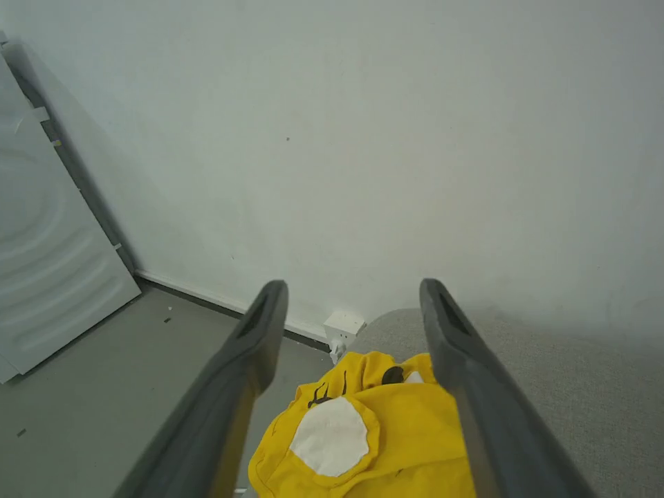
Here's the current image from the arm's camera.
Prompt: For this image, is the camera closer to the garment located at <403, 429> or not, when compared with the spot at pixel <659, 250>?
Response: Yes

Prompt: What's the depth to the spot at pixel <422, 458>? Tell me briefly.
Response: About 261 mm from the camera.

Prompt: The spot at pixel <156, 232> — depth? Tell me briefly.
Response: That's 1116 mm.

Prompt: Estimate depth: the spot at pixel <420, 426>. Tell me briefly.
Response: Approximately 280 mm.

